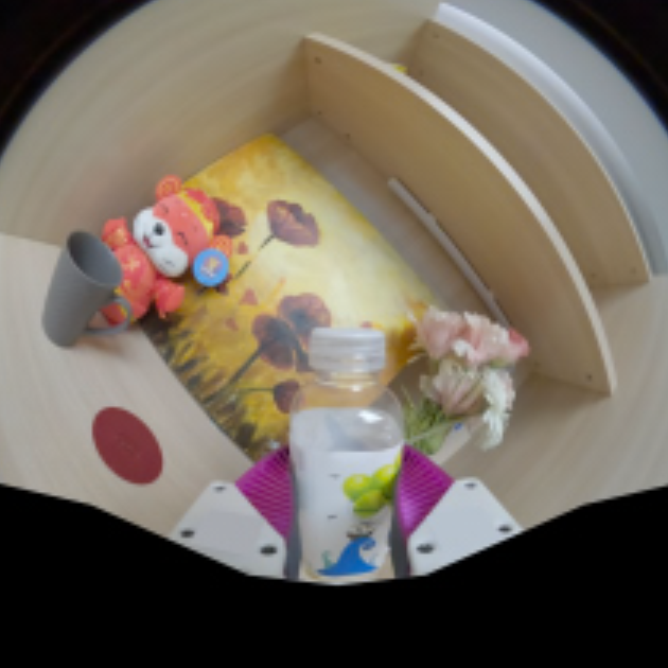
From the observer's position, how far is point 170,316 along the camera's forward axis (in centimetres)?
37.4

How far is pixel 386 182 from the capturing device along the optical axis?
1.569ft

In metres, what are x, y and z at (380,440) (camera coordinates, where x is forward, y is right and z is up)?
(0.108, 0.019, -0.044)

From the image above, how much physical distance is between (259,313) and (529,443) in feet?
1.624

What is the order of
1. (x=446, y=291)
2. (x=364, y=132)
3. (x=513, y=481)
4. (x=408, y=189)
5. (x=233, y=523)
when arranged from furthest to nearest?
1. (x=446, y=291)
2. (x=408, y=189)
3. (x=364, y=132)
4. (x=513, y=481)
5. (x=233, y=523)

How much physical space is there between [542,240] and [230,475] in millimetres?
505

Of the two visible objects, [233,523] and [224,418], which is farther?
[224,418]

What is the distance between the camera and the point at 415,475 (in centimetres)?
11.0

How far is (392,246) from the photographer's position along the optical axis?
18.99 inches

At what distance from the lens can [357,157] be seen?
47.5 centimetres

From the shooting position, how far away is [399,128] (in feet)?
1.039

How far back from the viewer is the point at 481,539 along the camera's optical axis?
0.189ft

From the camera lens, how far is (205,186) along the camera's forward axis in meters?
0.402

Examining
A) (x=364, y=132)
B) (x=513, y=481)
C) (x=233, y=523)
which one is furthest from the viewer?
(x=364, y=132)

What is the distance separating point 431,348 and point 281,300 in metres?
0.225

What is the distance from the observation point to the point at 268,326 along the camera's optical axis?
40.0 cm

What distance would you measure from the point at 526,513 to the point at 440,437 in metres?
0.191

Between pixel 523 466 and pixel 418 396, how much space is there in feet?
0.810

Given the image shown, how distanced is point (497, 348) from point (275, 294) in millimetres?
317

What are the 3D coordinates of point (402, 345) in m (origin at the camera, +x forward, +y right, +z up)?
(0.433, 0.108, -0.018)

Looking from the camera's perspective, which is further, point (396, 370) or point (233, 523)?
point (396, 370)

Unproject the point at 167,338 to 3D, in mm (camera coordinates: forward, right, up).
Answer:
(371, -255, -7)
